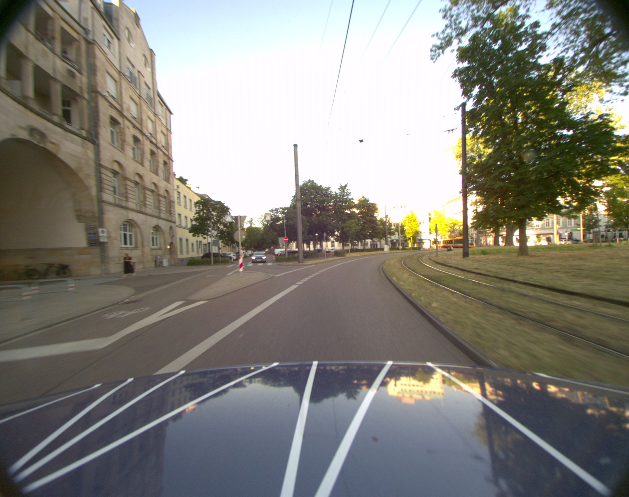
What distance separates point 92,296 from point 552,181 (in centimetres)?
2493

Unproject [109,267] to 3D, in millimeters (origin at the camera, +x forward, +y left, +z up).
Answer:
(16443, 15389, -1259)

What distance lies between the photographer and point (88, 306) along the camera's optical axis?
282 inches

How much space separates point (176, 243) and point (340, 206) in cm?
2548

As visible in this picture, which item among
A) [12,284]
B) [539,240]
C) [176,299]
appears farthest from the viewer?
[539,240]

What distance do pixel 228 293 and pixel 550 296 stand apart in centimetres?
967

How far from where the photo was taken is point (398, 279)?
9697mm

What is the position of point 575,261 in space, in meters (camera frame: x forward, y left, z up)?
(10.12, -11.92, -0.51)

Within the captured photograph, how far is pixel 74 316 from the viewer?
6.16 meters

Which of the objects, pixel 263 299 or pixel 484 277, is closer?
pixel 263 299

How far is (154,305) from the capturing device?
7191 millimetres

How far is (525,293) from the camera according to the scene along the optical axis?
6609mm

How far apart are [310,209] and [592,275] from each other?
30876mm

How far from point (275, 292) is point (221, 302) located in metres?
2.01

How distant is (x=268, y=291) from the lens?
8390mm

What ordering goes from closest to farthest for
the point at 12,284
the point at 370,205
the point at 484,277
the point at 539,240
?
the point at 484,277
the point at 12,284
the point at 370,205
the point at 539,240

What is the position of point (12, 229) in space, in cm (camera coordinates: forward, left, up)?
(1497, 2052, 144)

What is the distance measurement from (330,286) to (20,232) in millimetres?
21770

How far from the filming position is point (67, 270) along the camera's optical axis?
15412 mm

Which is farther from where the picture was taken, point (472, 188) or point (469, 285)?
point (472, 188)

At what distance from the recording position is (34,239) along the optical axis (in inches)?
600

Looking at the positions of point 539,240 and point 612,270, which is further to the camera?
point 539,240

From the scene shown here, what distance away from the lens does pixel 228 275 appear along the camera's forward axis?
14314 millimetres
